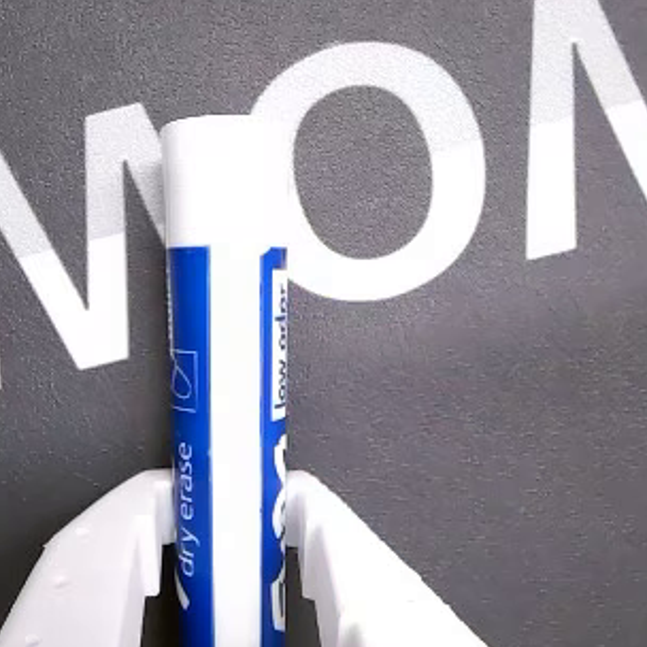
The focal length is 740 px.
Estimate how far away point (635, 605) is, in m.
0.163
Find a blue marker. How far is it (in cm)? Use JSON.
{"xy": [222, 160], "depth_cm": 12.5}
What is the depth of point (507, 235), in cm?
15.4
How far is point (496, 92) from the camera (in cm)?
15.1
